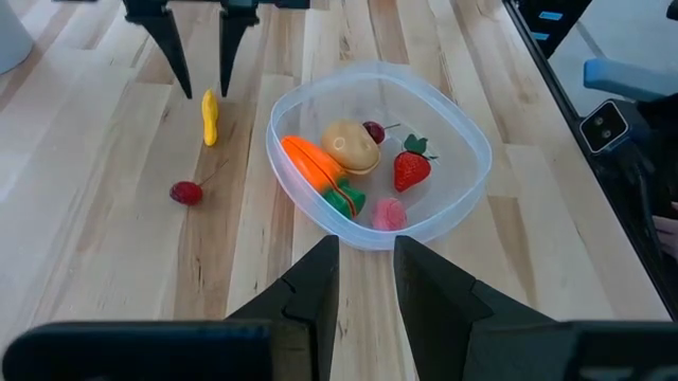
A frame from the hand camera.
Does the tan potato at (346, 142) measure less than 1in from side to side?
Nope
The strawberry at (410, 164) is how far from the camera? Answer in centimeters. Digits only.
29.2
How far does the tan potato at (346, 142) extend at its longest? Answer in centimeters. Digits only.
5.4
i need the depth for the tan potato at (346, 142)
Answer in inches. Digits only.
11.2
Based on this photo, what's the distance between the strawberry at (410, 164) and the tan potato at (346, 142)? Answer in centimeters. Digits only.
5.7
